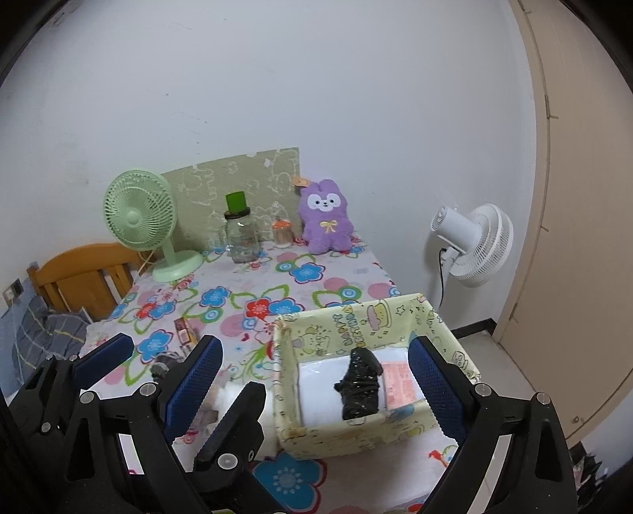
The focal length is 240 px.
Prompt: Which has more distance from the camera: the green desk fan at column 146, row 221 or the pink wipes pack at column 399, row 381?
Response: green desk fan

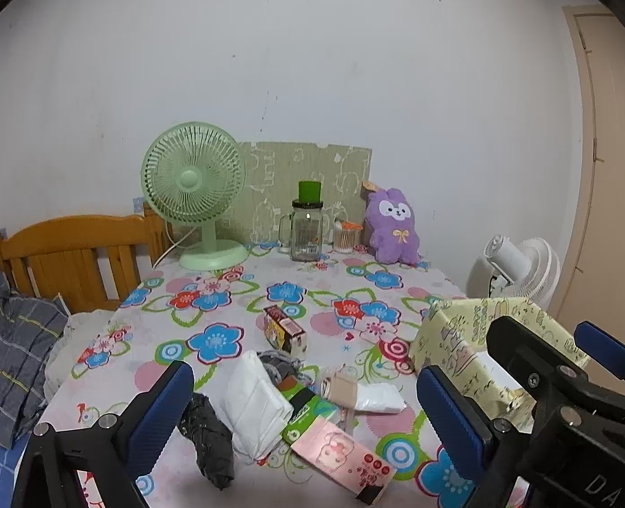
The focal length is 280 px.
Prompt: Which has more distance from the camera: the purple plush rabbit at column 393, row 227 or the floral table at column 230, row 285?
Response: purple plush rabbit

